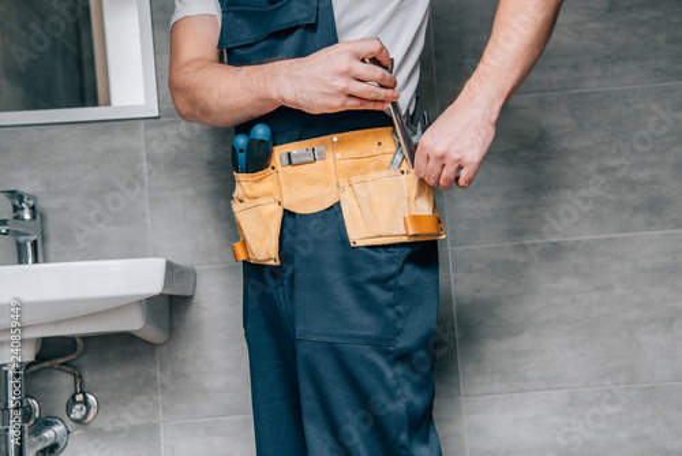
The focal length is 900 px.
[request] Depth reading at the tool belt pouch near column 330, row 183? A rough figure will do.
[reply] Approximately 164 cm
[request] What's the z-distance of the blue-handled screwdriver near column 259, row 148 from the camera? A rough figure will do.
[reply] Approximately 167 cm
